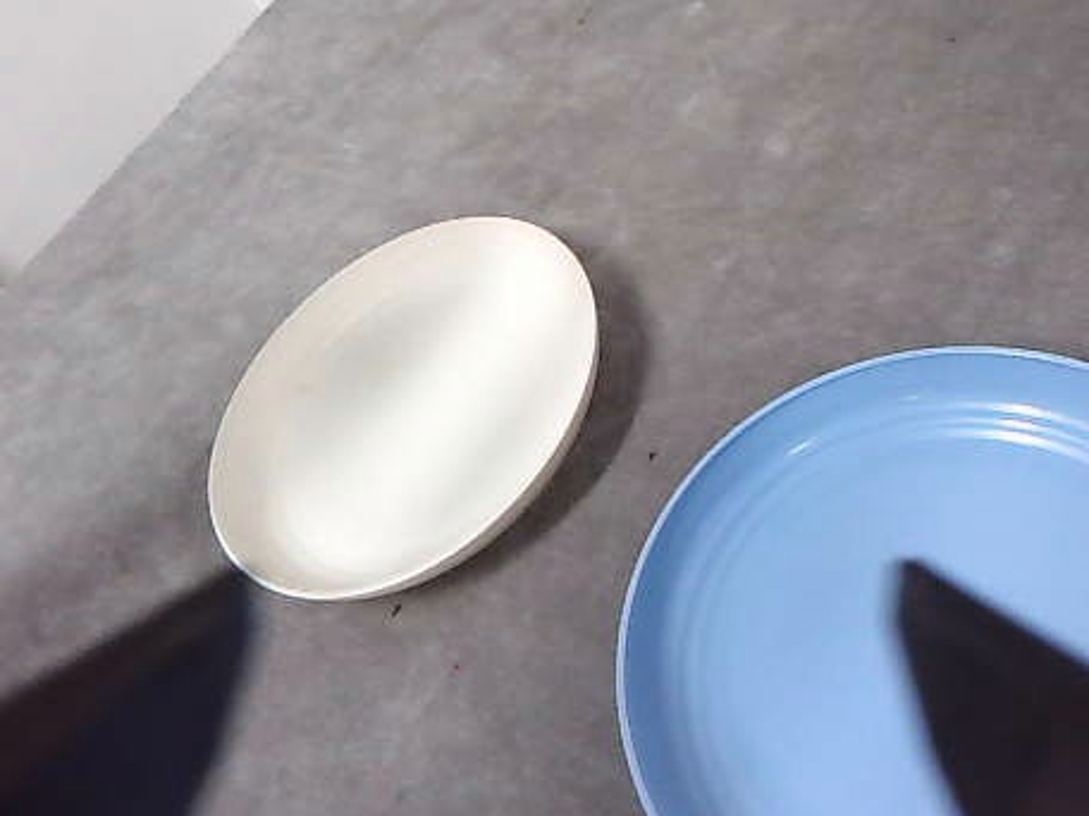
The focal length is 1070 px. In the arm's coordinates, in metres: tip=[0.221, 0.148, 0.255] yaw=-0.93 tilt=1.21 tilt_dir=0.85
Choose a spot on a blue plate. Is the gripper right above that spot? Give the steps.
Blue plate: at (1071, 495)
Going straight down, the gripper lands: below the image
Gap right in the image ≈ 0.060 m
Gap up in the image ≈ 0.140 m
Image right, in the arm's axes = (cos(yaw), sin(yaw)) = (cos(-0.93), sin(-0.93)) = (0.598, -0.802)
Image up, in the arm's axes = (-sin(yaw), cos(yaw)) = (0.802, 0.598)
Move = gap right × image right + gap up × image up = 0.060 × (0.598, -0.802) + 0.140 × (0.802, 0.598) = (0.148, 0.036) m
Goal = tip + move = (0.221, 0.148) + (0.148, 0.036) = (0.369, 0.184) m
Distance to move = √(0.148² + 0.036²) = 0.152 m
Lined up (within 0.02 m)? 0.152 ≥ 0.02, so no
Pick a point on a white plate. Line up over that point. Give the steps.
White plate: at (414, 402)
Going straight down, the gripper lands: below the image
Gap right in the image ≈ -0.191 m
Gap up in the image ≈ 0.267 m
Image right, in the arm's axes = (cos(yaw), sin(yaw)) = (cos(-0.93), sin(-0.93)) = (0.598, -0.802)
Image up, in the arm's axes = (-sin(yaw), cos(yaw)) = (0.802, 0.598)
Move = gap right × image right + gap up × image up = -0.191 × (0.598, -0.802) + 0.267 × (0.802, 0.598) = (0.100, 0.313) m
Goal = tip + move = (0.221, 0.148) + (0.100, 0.313) = (0.321, 0.461) m
Distance to move = √(0.100² + 0.313²) = 0.329 m
Already lined up (within 0.02 m)? 0.329 ≥ 0.02, so no
